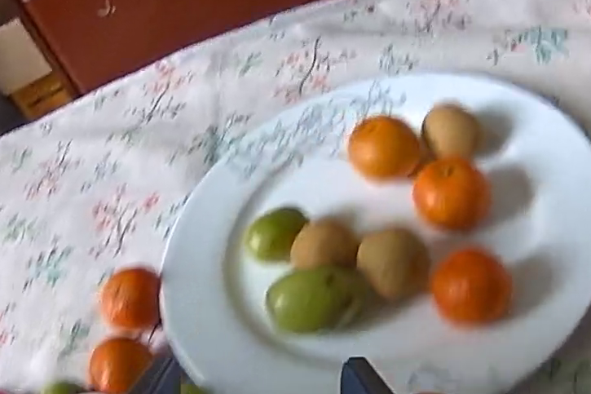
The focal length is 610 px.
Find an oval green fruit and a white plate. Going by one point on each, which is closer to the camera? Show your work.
Oval green fruit: at (271, 236), depth ≈ 26.7 cm
White plate: at (551, 214), depth ≈ 23.0 cm
Depths: 23.0 < 26.7
Answer: white plate
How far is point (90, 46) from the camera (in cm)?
44.6
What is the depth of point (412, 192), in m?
0.253
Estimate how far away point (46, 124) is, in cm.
47.7
